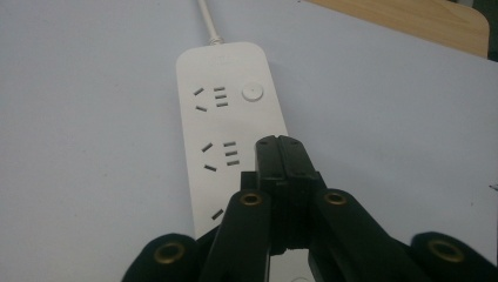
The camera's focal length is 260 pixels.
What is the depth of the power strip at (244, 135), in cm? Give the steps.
Actual span ≈ 6.5 cm
Opposite edges: (185, 143), (285, 131)
Apparent span = √((285 − 185)² + (143 − 131)²) = 101 px
Depth = focal length × actual span / apparent span = 260 × 6.5 / 101 = 16.7 cm
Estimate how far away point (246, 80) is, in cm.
18.2
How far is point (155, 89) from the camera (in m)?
0.213
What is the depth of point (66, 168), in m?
0.184
